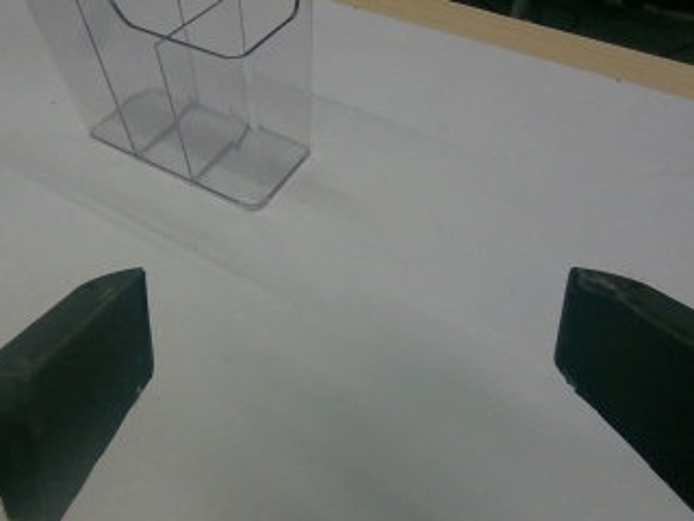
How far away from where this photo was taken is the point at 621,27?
155.8 centimetres

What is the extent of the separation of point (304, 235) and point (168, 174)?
0.087 metres

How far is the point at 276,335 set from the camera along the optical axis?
7.81 inches

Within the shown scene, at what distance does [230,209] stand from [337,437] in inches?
4.96

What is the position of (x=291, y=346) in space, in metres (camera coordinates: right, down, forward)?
(-0.023, 0.036, 0.196)

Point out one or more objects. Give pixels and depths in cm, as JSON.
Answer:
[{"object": "organiser", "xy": [200, 98], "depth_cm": 19.5}]

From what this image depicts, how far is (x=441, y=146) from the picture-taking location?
0.924ft

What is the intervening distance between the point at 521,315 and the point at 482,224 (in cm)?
5.4

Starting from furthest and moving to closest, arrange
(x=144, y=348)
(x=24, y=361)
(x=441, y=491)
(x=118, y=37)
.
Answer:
1. (x=118, y=37)
2. (x=441, y=491)
3. (x=144, y=348)
4. (x=24, y=361)

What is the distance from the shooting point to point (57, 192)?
9.43 inches

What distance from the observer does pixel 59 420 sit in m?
0.062

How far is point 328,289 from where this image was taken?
0.703 ft

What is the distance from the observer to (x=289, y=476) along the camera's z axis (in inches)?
6.50

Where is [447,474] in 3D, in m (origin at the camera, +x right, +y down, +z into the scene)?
(0.036, 0.076, 0.171)

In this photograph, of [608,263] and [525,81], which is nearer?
[608,263]

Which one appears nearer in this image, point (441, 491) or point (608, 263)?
point (441, 491)

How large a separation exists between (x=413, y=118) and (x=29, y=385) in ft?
0.898

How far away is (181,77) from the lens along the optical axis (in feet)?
0.624
